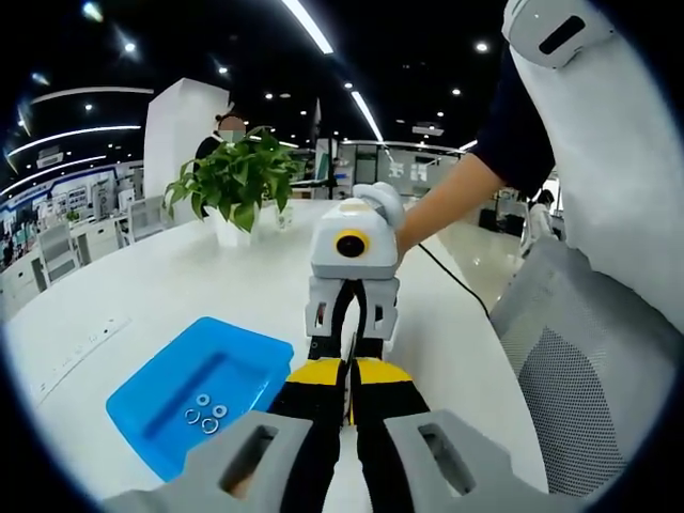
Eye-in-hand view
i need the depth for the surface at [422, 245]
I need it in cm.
65.8 cm.
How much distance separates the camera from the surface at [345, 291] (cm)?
21.2 cm.
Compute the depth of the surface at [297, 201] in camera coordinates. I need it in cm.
165.0 cm.
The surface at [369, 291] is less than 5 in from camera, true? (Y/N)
N.
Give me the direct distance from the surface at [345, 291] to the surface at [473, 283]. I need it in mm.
2649 mm.
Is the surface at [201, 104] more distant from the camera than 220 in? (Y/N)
N.
